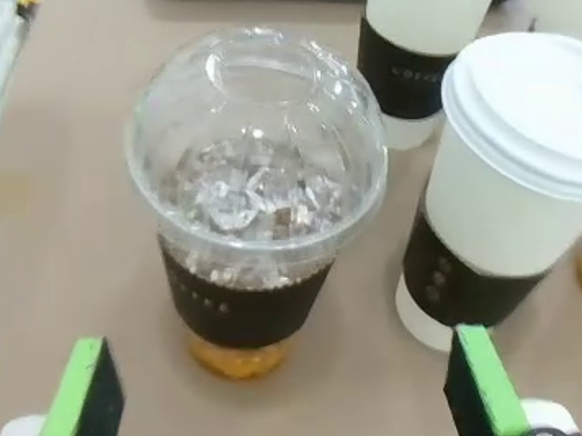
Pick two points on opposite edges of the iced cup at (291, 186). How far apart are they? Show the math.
Physical size ~ 7.9 cm
Edges: (158, 230), (385, 156)
Size in the image = sqrt((385 - 158)**2 + (230 - 156)**2) = 239 px
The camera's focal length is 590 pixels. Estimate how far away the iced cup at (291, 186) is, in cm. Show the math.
Distance = focal length * physical size / size in the image = 590 * 7.9 / 239 = 19.5 cm
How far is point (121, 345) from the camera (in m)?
0.288
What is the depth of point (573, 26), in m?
0.370
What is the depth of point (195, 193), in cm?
17.5
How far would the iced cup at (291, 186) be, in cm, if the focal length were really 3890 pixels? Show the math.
Distance = focal length * physical size / size in the image = 3890 * 7.9 / 239 = 128.6 cm
